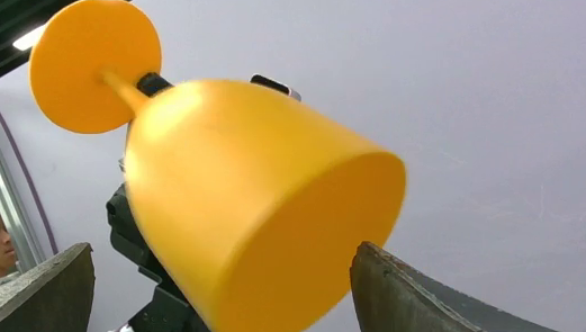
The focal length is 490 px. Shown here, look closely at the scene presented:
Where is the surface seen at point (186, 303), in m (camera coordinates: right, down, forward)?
(-0.088, 0.113, 0.386)

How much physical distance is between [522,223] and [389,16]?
366 millimetres

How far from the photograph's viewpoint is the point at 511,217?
0.756 meters

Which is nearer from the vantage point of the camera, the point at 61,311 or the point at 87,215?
the point at 61,311

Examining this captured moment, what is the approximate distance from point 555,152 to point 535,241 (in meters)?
0.131

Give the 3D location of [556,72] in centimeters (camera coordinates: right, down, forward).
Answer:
(37.5, -13.3, 76.5)

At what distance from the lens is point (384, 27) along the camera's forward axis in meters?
0.782

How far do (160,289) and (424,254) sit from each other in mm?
477

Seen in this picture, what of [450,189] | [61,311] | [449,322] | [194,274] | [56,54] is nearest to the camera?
[449,322]

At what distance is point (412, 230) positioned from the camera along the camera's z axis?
762 mm

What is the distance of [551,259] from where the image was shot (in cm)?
75.0

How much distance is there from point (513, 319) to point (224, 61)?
73.9 centimetres

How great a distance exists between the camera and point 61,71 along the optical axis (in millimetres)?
236

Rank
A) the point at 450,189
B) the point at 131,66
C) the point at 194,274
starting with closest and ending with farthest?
the point at 194,274 < the point at 131,66 < the point at 450,189

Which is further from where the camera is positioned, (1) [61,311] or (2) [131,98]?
(2) [131,98]

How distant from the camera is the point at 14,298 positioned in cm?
9.0

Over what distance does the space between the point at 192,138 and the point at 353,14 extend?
2.194 feet

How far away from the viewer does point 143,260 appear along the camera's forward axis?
0.417m

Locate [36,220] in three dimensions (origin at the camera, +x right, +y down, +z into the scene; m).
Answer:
(-0.445, 0.093, 0.789)

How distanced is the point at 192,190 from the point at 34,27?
2.925 m

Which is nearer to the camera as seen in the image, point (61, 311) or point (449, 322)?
point (449, 322)

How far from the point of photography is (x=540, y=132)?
76.1cm

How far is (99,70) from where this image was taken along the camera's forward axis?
0.248 metres
